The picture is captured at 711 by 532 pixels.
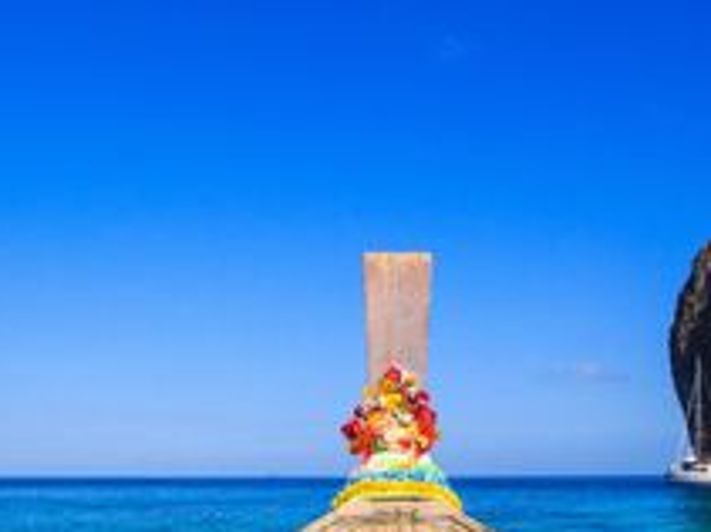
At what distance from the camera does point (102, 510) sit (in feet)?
231

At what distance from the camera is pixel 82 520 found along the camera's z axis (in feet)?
179

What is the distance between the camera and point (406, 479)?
7.31m

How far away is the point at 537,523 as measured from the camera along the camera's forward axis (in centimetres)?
4747

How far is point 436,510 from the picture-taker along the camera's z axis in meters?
6.88

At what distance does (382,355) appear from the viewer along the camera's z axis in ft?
28.8

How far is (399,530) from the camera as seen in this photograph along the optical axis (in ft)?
20.3

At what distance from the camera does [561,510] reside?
64491mm
